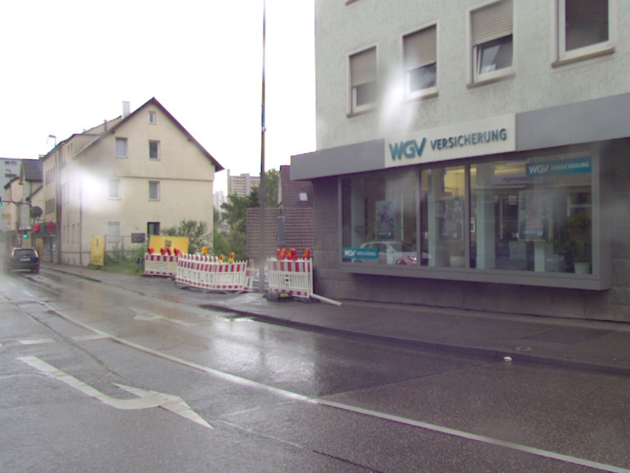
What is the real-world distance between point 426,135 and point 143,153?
112 feet

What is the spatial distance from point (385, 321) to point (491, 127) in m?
4.08

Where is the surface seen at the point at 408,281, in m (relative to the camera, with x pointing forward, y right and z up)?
(13.46, 2.11, -0.98)

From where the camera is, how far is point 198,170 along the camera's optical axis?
45036mm

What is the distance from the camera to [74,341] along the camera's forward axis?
1006 centimetres

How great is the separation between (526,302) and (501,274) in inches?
27.5

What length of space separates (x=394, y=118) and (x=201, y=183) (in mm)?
33115

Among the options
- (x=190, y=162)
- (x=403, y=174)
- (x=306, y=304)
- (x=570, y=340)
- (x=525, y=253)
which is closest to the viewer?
(x=570, y=340)

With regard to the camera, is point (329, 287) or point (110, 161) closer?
point (329, 287)

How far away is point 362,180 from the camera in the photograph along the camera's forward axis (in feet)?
48.0

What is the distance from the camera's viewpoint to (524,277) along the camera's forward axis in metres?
10.7

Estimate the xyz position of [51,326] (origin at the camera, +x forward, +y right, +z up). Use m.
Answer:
(12.57, -5.49, -1.81)

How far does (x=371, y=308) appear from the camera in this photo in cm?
1348

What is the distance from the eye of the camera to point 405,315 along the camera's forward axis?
40.3 feet

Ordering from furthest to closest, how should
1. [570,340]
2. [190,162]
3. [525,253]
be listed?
[190,162]
[525,253]
[570,340]

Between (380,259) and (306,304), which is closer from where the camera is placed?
(380,259)

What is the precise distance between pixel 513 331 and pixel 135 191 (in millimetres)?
36813

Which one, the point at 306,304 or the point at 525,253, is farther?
the point at 306,304

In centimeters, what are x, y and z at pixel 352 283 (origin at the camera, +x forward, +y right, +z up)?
(1505, 94, -115)

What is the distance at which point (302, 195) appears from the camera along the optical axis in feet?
179

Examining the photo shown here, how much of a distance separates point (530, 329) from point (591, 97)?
398 centimetres

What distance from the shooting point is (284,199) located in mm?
54120

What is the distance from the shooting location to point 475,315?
462 inches
